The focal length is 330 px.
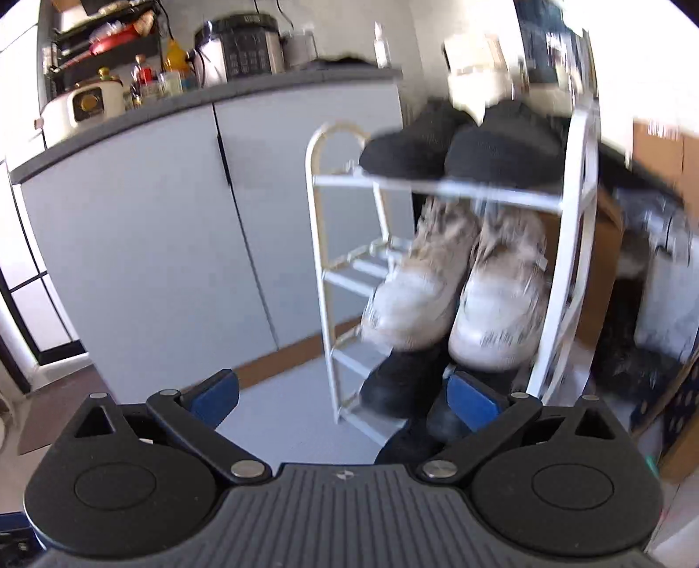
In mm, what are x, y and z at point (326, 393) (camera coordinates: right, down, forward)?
(-59, 286, 825)

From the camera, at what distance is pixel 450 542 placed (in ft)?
0.119

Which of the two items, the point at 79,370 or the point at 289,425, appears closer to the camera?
the point at 289,425

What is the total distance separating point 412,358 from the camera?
18.78 inches

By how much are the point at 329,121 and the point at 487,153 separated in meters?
0.559

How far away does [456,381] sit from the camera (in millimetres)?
122

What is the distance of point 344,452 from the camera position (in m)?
0.648

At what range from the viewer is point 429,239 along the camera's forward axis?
0.405 m

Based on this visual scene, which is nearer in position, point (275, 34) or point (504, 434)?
point (504, 434)

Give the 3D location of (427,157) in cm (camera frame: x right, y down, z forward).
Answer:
(8.5, -13.8, 33.1)

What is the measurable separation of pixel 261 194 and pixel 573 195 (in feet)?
2.069

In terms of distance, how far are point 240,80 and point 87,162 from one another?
1.215ft

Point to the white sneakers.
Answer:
(455, 298)

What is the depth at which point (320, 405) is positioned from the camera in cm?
78.7

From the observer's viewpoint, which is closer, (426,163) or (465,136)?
(465,136)

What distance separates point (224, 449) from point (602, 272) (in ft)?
2.448

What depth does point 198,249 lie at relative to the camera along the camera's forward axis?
676 mm

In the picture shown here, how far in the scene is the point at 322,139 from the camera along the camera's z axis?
0.507 m
